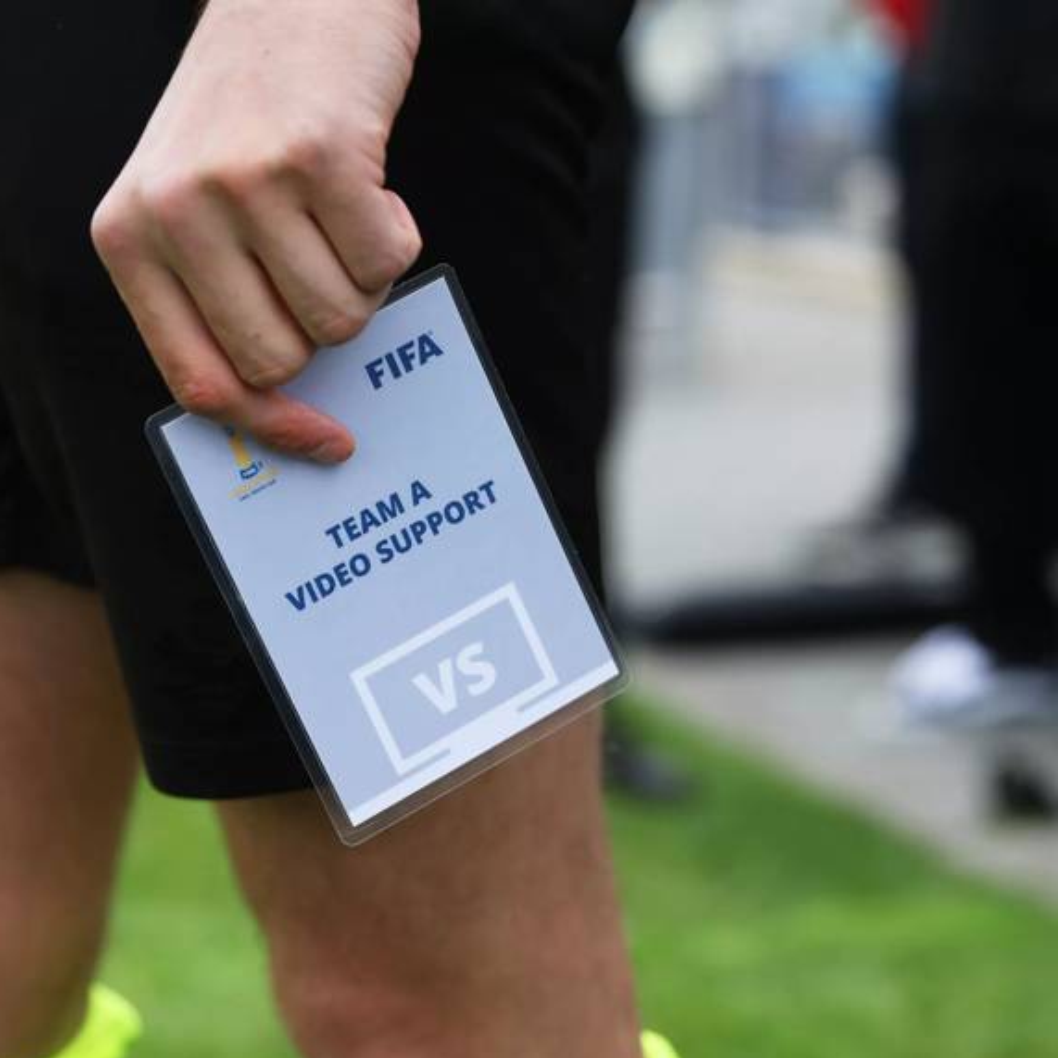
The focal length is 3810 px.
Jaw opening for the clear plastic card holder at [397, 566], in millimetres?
Approx. 109 millimetres.

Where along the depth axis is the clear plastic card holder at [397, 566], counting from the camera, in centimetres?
Approx. 123.6 centimetres.

